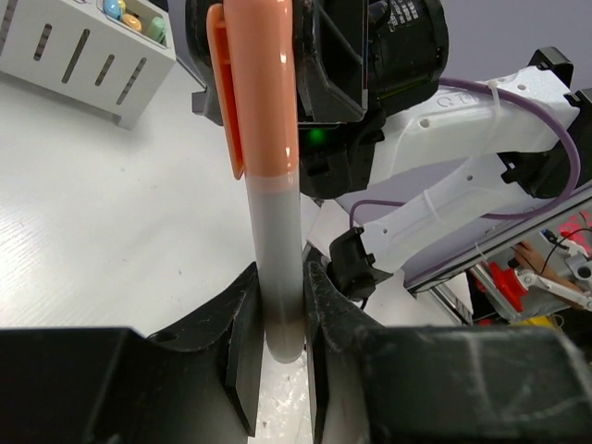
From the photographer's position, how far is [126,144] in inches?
18.96

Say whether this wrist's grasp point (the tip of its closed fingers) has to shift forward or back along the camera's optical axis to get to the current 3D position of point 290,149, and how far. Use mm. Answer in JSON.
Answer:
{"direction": "back", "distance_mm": 41}

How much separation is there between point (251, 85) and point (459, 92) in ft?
0.89

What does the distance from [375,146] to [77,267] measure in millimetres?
305

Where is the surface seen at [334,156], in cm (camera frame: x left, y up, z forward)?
(-2.6, 5.2, 26.5)

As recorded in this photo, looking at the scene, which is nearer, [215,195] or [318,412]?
[318,412]

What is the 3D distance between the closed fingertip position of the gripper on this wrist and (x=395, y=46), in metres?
0.16

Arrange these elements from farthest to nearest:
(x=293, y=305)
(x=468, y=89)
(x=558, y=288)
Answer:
1. (x=558, y=288)
2. (x=468, y=89)
3. (x=293, y=305)

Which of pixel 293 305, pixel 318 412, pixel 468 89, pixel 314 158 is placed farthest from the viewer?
pixel 468 89

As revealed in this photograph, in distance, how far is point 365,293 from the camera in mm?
505

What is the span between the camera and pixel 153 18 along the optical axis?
18.54 inches

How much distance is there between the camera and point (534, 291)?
1.28 meters

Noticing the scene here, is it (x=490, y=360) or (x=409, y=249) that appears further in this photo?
(x=409, y=249)

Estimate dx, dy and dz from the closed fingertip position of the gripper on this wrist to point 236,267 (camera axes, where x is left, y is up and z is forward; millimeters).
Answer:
(81, -40, 356)

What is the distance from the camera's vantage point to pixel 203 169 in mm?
568

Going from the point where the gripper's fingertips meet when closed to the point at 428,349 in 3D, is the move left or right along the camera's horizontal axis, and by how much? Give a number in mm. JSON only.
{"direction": "right", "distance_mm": 18}

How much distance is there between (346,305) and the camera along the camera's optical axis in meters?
0.09

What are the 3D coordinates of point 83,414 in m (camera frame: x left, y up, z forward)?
(0.018, -0.016, 0.030)

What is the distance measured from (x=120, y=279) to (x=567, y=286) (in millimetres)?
1399

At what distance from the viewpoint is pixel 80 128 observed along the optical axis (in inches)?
17.43

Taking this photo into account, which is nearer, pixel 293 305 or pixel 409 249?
pixel 293 305

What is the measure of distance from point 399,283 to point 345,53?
74.1cm

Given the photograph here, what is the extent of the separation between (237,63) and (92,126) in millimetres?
451

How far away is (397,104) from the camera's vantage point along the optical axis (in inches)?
10.41

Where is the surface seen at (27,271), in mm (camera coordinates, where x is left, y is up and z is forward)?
(244, -40, 321)

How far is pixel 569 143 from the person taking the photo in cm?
31.3

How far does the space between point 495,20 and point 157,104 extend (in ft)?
1.82
